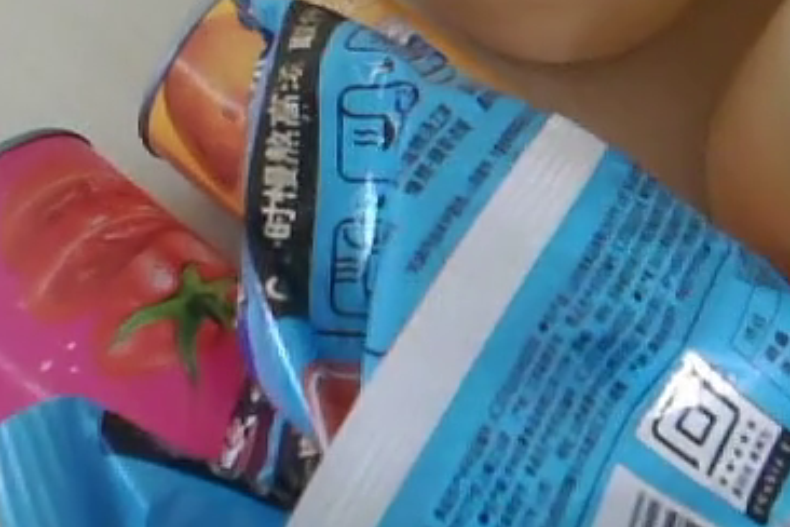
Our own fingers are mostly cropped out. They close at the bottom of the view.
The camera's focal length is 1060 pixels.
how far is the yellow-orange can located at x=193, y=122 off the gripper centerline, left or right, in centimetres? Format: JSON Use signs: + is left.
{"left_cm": 4.7}

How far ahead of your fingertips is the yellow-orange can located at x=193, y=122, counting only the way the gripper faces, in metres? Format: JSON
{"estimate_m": 0.119}

